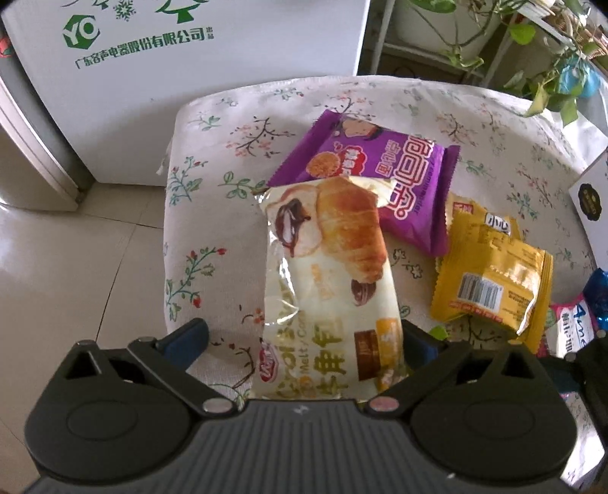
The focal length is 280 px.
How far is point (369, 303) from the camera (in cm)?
10.5
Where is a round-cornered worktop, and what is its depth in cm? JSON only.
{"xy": [213, 160], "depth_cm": 20.0}
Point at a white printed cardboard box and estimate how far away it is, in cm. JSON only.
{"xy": [190, 76], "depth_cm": 26.8}
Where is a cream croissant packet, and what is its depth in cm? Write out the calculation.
Location: (323, 274)
Endpoints: (265, 287), (395, 289)
Span in pixels = √((395 − 265)² + (289 − 287)²) = 130 px
True span ≈ 5.3 cm
Depth = focal length × true span / span in pixels = 280 × 5.3 / 130 = 11.4 cm
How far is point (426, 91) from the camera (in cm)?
26.7
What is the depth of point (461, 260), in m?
0.140
